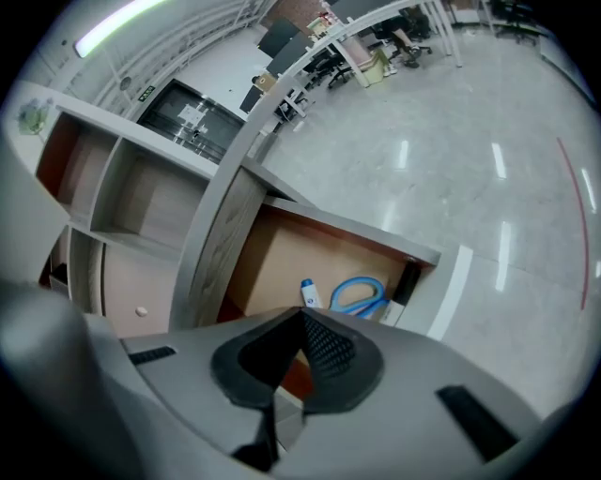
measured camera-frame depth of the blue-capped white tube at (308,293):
15.0 cm
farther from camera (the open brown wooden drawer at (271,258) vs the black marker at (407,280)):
the open brown wooden drawer
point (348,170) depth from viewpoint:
91.6 cm
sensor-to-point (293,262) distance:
19.1 cm
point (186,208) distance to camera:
37.0 cm
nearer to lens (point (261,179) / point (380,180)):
point (261,179)
